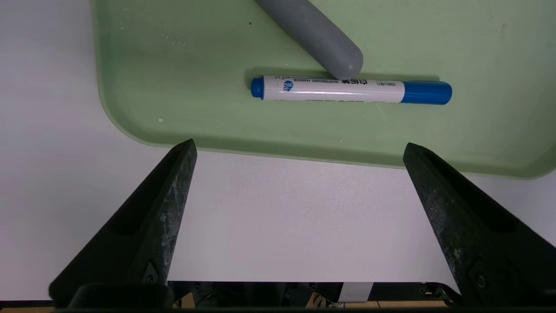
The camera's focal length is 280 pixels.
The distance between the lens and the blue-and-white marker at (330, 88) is 19 centimetres.
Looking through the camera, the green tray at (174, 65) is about 18 centimetres away.
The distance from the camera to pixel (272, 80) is 18 centimetres.
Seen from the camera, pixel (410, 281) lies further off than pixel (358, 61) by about 13 centimetres.
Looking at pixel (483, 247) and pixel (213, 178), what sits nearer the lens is pixel (483, 247).
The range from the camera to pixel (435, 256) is 30 centimetres.
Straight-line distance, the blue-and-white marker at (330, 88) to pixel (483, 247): 14 centimetres.
